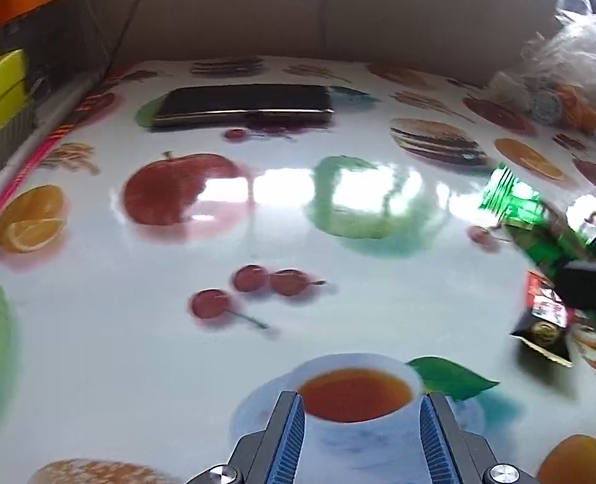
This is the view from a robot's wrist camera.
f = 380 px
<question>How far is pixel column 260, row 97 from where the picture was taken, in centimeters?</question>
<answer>34.2 centimeters</answer>
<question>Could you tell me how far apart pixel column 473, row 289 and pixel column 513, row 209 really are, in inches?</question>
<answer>3.3 inches</answer>
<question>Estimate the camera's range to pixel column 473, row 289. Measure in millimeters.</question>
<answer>196 millimeters</answer>
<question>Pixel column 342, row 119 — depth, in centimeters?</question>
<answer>33.3 centimeters</answer>
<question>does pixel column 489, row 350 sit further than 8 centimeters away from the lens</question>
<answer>Yes</answer>
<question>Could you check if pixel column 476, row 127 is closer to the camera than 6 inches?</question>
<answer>No</answer>
